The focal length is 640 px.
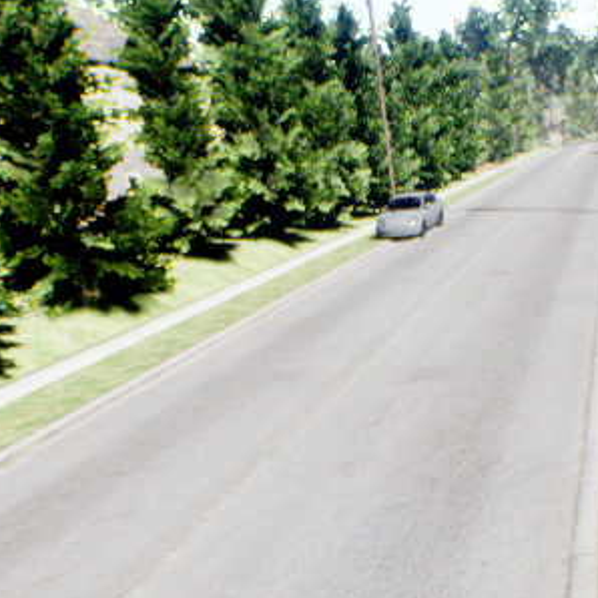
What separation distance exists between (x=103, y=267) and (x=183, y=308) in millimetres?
2965

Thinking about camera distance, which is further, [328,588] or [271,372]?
[271,372]

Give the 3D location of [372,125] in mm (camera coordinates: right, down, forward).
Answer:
(4222, -9095, 36712)

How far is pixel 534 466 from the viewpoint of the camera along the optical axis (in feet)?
22.6

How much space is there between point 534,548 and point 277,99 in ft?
78.5

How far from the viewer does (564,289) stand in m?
14.6

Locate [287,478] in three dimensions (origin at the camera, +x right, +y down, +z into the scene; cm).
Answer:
(-12, 223, 776)

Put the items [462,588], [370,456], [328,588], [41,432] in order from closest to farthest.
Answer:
1. [462,588]
2. [328,588]
3. [370,456]
4. [41,432]

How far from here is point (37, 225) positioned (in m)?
18.4

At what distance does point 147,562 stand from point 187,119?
57.6 feet

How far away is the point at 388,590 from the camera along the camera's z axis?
17.2ft

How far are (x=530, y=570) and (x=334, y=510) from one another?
7.67 ft

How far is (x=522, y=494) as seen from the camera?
6343 millimetres

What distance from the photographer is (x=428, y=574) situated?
5.35 meters

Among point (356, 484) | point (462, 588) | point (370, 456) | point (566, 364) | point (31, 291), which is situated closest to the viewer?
point (462, 588)

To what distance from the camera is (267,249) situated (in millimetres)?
26954

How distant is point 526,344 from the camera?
1121 cm

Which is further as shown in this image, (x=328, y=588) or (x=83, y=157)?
(x=83, y=157)

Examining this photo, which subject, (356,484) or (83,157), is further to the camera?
(83,157)

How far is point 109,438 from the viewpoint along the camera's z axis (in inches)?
407

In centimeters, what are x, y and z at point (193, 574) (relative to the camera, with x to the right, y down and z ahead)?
(-102, 271, 610)

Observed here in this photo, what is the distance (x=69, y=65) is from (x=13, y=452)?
34.2 ft

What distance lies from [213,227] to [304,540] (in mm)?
17371
